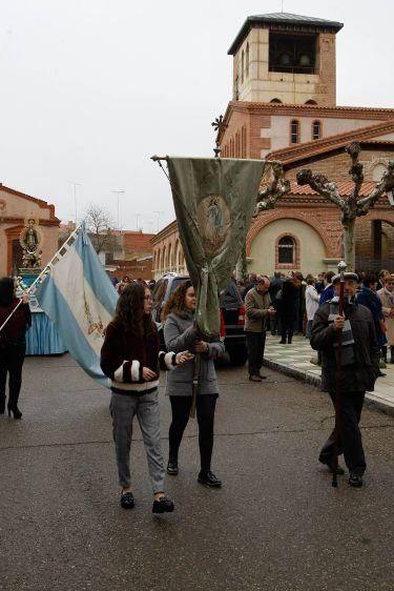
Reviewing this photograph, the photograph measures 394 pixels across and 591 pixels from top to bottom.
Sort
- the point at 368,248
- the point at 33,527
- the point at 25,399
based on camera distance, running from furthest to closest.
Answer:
the point at 368,248
the point at 25,399
the point at 33,527

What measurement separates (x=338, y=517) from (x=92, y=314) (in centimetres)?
571

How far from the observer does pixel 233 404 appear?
9.39 meters

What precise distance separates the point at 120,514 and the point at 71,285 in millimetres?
5311

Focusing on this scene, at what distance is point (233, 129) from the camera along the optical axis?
151 feet

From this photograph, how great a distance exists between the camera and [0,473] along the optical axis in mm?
5957

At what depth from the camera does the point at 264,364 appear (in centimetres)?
1404

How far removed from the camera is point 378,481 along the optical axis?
5.73 meters

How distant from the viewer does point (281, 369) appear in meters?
12.8

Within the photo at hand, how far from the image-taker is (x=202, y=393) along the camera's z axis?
564 centimetres

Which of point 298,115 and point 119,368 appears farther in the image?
point 298,115

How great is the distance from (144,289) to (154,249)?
174 feet

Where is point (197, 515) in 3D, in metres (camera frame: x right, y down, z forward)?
(0.00, 1.62, 4.86)

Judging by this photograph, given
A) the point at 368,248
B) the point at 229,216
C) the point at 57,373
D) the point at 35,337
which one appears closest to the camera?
the point at 229,216

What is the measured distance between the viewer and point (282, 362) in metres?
13.4

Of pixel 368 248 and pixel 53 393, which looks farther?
pixel 368 248

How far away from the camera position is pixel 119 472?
5.06 metres

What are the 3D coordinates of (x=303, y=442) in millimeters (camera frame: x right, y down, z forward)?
(1147, 1585, 7131)

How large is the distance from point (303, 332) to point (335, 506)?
1589 cm

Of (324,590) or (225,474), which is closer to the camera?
(324,590)

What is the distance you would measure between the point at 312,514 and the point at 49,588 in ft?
6.70

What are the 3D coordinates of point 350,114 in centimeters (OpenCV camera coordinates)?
(987, -1166, 4226)

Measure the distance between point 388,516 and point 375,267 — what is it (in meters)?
28.2
